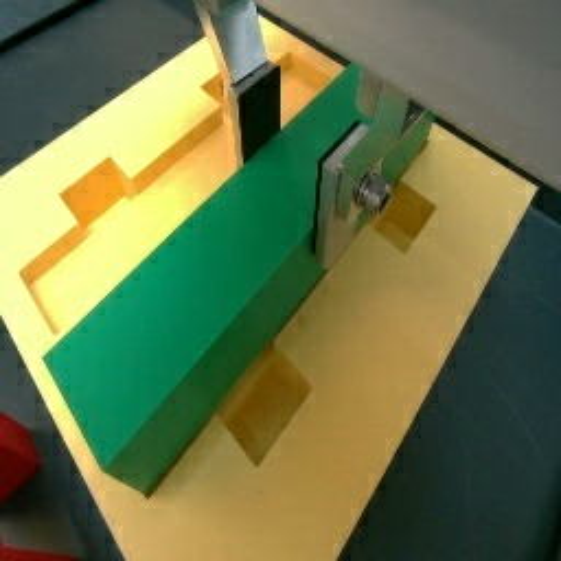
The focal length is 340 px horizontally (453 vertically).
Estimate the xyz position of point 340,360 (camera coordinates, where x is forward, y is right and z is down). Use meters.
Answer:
(0.144, 0.028, 0.025)

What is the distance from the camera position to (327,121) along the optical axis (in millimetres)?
151

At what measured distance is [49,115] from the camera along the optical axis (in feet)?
1.015

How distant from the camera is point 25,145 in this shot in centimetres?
29.2

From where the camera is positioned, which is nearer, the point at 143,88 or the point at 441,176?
the point at 441,176

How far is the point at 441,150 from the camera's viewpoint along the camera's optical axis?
19.8 centimetres

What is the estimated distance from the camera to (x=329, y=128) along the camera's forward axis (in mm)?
149

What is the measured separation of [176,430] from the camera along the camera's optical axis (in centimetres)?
11.5

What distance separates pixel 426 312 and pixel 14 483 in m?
0.211

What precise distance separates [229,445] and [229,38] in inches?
4.43

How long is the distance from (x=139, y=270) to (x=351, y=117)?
10.2cm

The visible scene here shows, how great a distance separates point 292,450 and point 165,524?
4.9 cm

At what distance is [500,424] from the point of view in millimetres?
184

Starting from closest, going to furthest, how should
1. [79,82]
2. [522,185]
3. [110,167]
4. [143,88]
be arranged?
1. [522,185]
2. [110,167]
3. [143,88]
4. [79,82]

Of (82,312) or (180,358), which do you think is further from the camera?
(82,312)

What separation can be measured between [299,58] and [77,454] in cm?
22.7

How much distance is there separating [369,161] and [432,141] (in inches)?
4.70

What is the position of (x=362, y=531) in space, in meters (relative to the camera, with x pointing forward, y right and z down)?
(0.165, 0.043, 0.092)

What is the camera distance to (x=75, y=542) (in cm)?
16.6

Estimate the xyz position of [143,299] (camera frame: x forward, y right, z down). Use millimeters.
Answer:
(114, -44, 5)

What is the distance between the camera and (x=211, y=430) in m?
0.133

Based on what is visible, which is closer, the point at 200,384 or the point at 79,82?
the point at 200,384

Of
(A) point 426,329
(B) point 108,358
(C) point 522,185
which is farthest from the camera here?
(C) point 522,185
